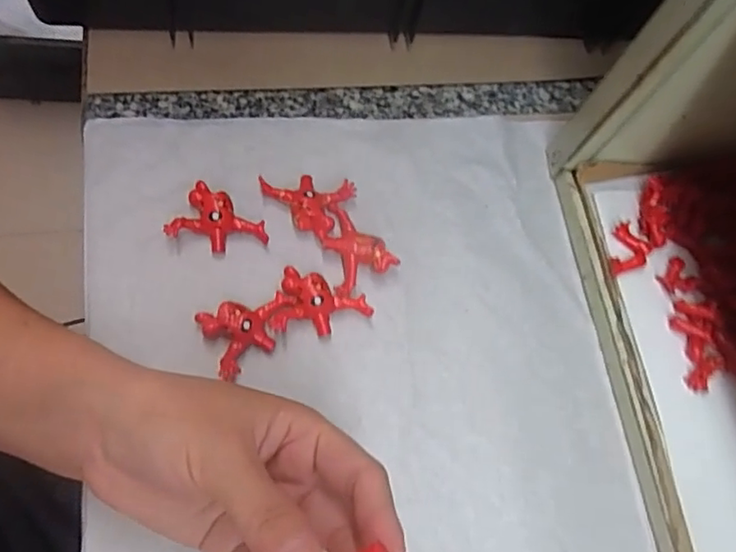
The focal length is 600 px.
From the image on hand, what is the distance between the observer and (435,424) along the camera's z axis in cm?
28.9

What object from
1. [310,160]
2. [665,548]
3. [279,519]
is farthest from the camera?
[310,160]

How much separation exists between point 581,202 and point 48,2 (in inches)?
11.94

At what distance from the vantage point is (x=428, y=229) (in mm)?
325

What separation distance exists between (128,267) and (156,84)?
0.107 meters

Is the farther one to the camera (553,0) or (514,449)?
(553,0)

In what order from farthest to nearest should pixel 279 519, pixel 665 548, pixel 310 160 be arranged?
pixel 310 160 → pixel 665 548 → pixel 279 519

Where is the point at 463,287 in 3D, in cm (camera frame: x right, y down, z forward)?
(5.0, 0.6, 31.9)

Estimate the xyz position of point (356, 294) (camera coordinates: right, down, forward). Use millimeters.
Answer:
(-6, 9, 302)

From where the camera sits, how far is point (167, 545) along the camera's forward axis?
0.812 feet

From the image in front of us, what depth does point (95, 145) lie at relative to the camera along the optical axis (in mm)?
306

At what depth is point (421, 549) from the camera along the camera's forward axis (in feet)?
0.876

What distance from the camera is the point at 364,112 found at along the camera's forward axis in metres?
0.345

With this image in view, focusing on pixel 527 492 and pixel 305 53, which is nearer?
pixel 527 492

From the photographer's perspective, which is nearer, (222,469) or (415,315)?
(222,469)

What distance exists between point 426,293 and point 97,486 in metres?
0.175

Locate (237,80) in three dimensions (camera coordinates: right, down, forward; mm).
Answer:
(-74, -111, 336)

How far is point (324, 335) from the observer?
11.61 inches

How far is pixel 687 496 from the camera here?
278 mm

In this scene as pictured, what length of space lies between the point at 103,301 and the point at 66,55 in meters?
0.834

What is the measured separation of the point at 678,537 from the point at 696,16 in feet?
0.716

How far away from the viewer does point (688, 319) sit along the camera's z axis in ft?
0.997

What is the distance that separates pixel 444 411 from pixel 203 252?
14.3 centimetres
